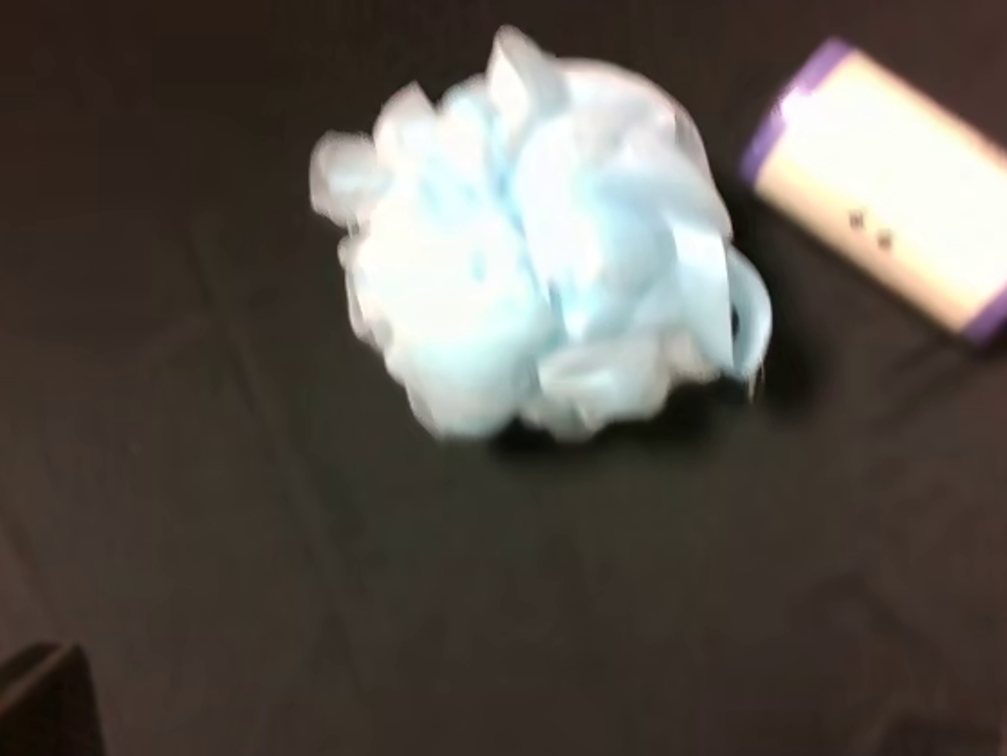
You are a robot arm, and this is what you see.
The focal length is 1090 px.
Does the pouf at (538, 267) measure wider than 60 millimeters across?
yes
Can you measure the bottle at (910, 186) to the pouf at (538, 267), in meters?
approximately 0.145 meters
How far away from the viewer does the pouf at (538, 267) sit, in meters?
approximately 0.364 meters
